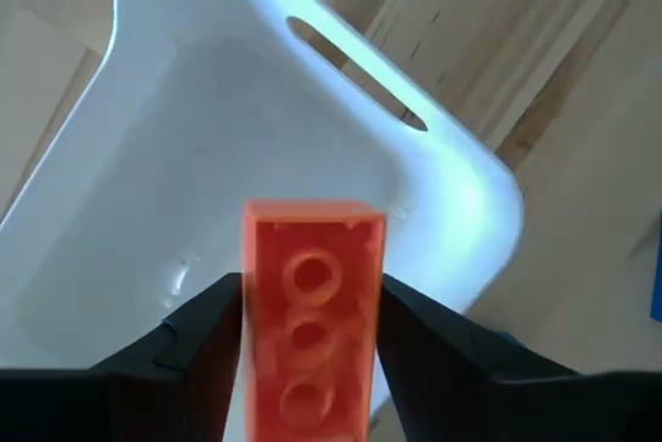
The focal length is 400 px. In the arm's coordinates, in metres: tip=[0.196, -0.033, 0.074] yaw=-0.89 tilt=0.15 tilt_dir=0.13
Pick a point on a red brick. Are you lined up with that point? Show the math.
Red brick: at (310, 322)
Spot straight below the gripper: (313, 294)
Gap right in the picture: about -0.005 m
Gap up in the picture: about 0.002 m
Picture right, in the arm's axes = (cos(yaw), sin(yaw)) = (cos(-0.89), sin(-0.89)) = (0.629, -0.777)
Picture up, in the arm's axes = (-sin(yaw), cos(yaw)) = (0.777, 0.629)
Move = gap right * picture right + gap up * picture up = -0.005 * (0.629, -0.777) + 0.002 * (0.777, 0.629) = (-0.002, 0.005) m
Target = tip + move = (0.196, -0.033) + (-0.002, 0.005) = (0.194, -0.028) m
Length of the move = sqrt((-0.002)^2 + 0.005^2) = 0.005 m
Lined up (within 0.02 m)? 0.005 < 0.02, so yes
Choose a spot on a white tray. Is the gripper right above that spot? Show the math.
White tray: at (250, 147)
Spot straight below the gripper: (313, 294)
Gap right in the picture: about -0.016 m
Gap up in the picture: about 0.037 m
Picture right, in the arm's axes = (cos(yaw), sin(yaw)) = (cos(-0.89), sin(-0.89)) = (0.629, -0.777)
Picture up, in the arm's axes = (-sin(yaw), cos(yaw)) = (0.777, 0.629)
Move = gap right * picture right + gap up * picture up = -0.016 * (0.629, -0.777) + 0.037 * (0.777, 0.629) = (0.019, 0.036) m
Target = tip + move = (0.196, -0.033) + (0.019, 0.036) = (0.215, 0.003) m
Length of the move = sqrt(0.019^2 + 0.036^2) = 0.041 m
Lined up (within 0.02 m)? 0.041 >= 0.02, so no
